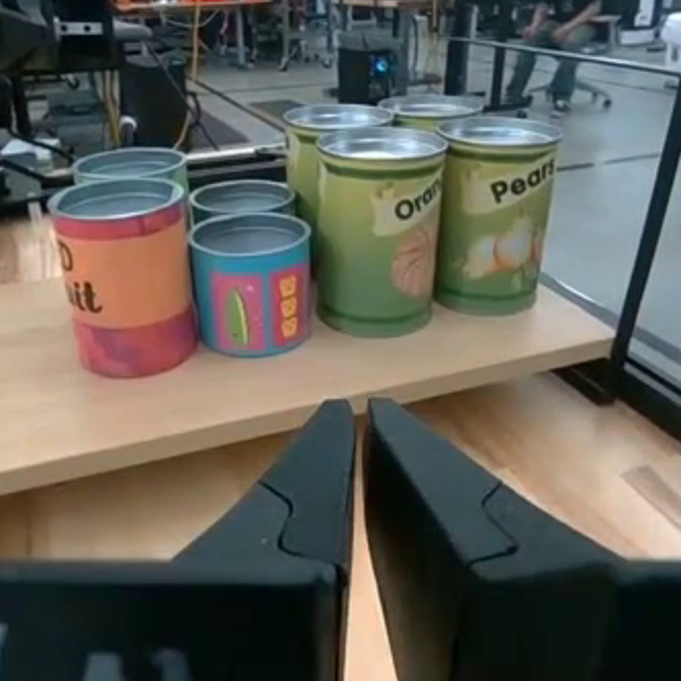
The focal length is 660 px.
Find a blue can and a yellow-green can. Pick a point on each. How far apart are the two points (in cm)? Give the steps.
Blue can: at (270, 250), depth ≈ 33.0 cm
Yellow-green can: at (502, 148), depth ≈ 34.6 cm
Gap in the image plane ≈ 13.3 cm
Depth gap = 34.6 - 33.0 = 1.6 cm
Total distance = sqrt(gap in the image plane^2 + depth gap^2) = sqrt(13.3^2 + 1.6^2) = 13.4 cm
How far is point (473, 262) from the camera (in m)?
0.378
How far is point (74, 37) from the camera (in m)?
0.561
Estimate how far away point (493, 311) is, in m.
0.386
